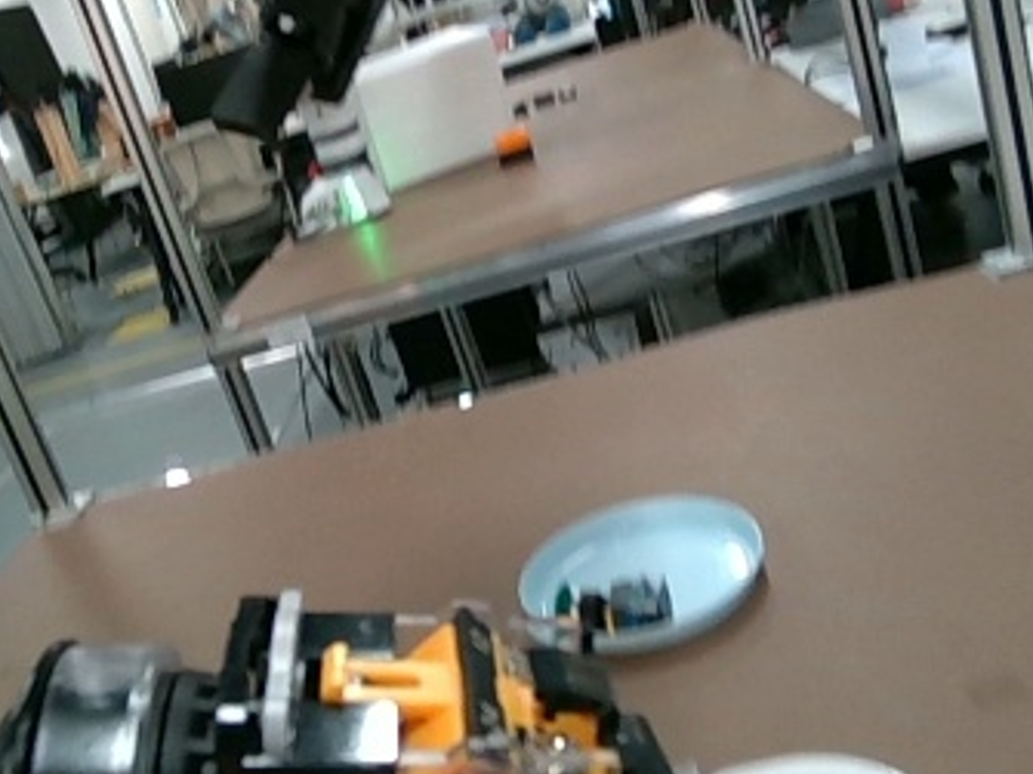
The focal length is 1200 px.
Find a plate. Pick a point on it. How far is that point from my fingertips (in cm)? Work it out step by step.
Where the fingertips would meet: at (339, 766), depth ≈ 16.4 cm
Plate: at (701, 544), depth ≈ 89.5 cm
Forward = object depth - fingertip depth = 89.5 - 16.4 = 73.1 cm
Right of the fingertips ≈ 22.4 cm
Down from the fingertips ≈ 10.0 cm
Distance = sqrt(forward^2 + right^2 + down^2) = sqrt(73.1^2 + 22.4^2 + 10.0^2) = 77.1 cm
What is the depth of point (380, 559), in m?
1.07
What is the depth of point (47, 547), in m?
1.36
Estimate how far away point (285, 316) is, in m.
2.00
